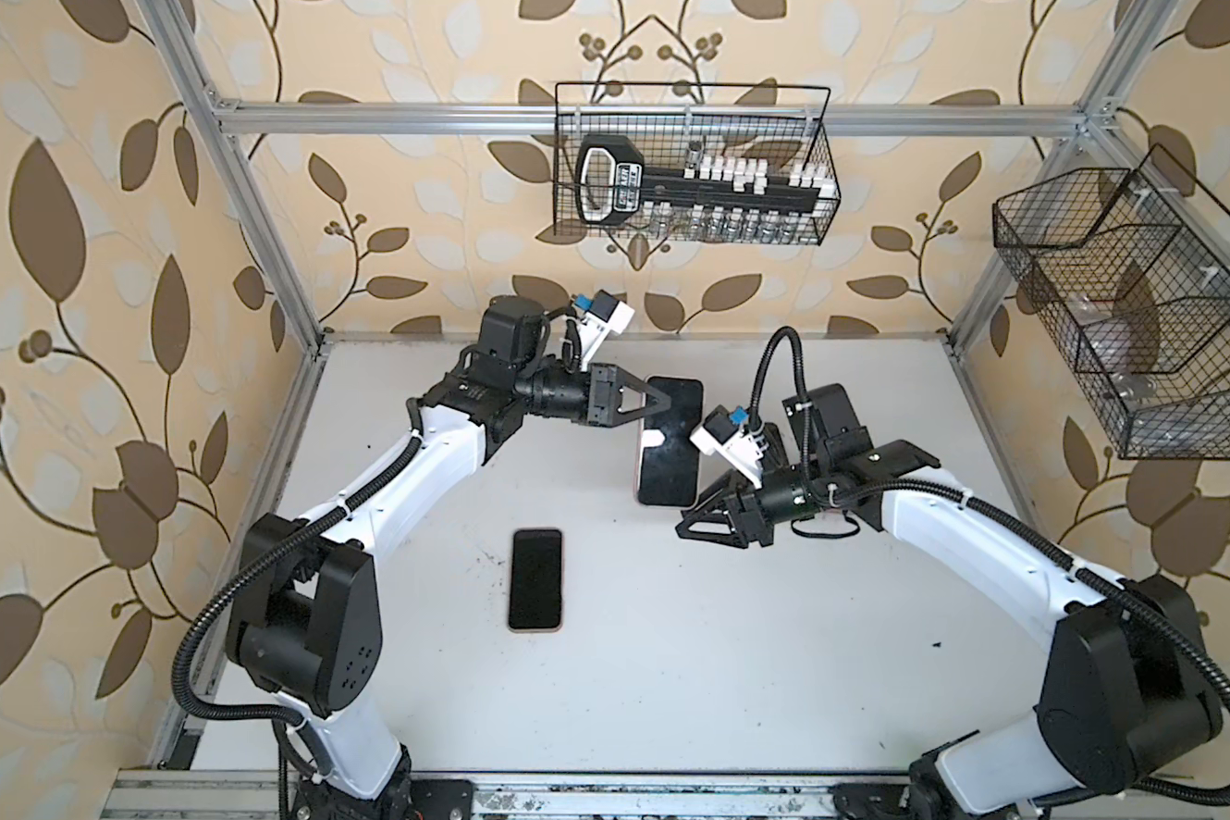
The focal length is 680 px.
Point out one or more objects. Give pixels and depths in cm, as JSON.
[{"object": "socket set on black rail", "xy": [698, 200], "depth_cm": 87.8}]
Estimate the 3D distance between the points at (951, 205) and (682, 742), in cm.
87.0
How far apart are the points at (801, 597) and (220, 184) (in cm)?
101.4
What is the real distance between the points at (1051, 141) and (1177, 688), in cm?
79.2
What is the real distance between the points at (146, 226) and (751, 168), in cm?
74.0
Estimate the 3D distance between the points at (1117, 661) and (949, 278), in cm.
86.4
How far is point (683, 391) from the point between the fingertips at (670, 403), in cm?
2.2
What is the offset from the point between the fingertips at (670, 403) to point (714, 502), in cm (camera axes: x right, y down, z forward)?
4.4, 10.5, -3.0
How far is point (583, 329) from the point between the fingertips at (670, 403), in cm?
12.7
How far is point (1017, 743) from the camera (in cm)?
54.6
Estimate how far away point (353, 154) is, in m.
0.995
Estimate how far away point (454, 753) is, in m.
0.881
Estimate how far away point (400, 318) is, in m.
1.235
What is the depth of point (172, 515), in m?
0.883
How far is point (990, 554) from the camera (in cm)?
51.4
